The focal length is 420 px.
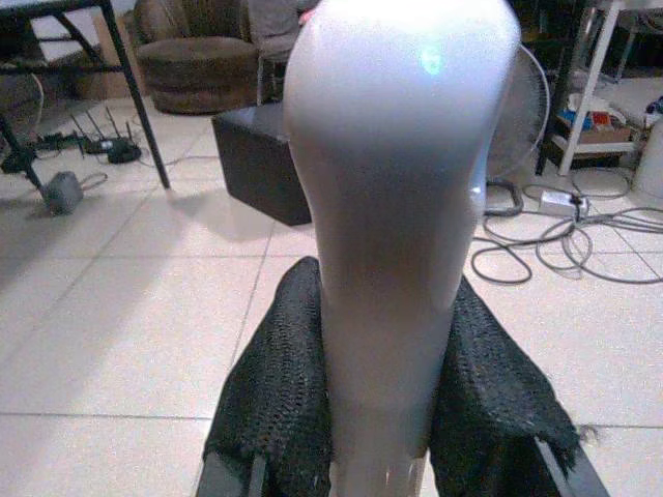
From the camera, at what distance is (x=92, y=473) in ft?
2.326

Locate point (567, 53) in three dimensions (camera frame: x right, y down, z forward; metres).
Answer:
(0.719, -0.609, 1.295)

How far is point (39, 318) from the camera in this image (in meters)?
1.000

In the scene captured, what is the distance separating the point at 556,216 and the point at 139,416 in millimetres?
1197

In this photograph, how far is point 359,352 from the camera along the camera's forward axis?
0.061 metres

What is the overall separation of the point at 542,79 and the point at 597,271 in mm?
533

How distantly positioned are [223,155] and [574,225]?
1.079 metres

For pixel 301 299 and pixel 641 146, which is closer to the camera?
pixel 301 299

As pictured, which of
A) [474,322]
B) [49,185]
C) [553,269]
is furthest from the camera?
[49,185]

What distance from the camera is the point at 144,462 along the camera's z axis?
720mm

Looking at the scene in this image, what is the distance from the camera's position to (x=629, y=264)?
3.464ft

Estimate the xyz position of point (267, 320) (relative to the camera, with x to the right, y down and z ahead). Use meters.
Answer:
(-0.011, 0.012, 0.070)

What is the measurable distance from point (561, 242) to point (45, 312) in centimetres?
134.2

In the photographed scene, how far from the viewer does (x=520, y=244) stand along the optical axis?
3.749ft

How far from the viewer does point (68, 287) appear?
1092 millimetres

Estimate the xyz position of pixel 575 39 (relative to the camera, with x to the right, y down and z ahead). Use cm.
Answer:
(72.6, -63.5, 126.3)

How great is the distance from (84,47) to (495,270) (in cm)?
130.7

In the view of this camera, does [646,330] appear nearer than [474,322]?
No

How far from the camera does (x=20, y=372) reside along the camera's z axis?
0.878 m

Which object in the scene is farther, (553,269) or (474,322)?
(553,269)

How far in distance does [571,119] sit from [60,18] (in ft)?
5.025

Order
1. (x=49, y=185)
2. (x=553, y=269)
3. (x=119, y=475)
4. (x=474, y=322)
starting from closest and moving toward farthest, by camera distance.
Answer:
(x=474, y=322)
(x=119, y=475)
(x=553, y=269)
(x=49, y=185)

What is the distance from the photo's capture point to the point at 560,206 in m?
1.242
